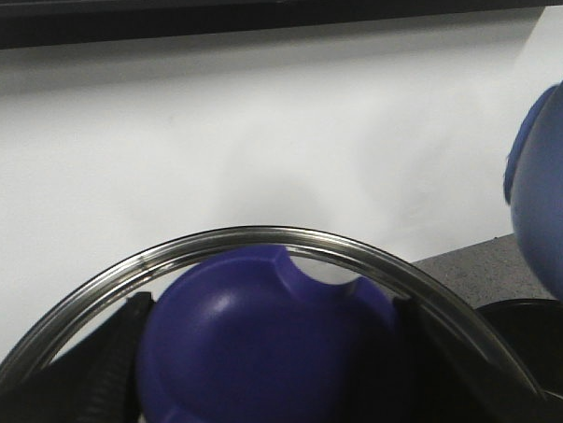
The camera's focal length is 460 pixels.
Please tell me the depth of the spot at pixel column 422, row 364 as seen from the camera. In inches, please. Estimated at 4.1 in.
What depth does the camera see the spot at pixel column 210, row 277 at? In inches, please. Roughly 4.6 in from the viewpoint.
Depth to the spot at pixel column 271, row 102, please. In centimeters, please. The camera is 37.4 cm from the spot at pixel column 271, row 102.
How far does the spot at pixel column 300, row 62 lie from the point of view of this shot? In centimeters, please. Somewhere near 36.6 cm.
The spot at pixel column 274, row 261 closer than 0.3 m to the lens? yes
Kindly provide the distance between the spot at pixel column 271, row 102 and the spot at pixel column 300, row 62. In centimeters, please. Looks like 3.9 cm.
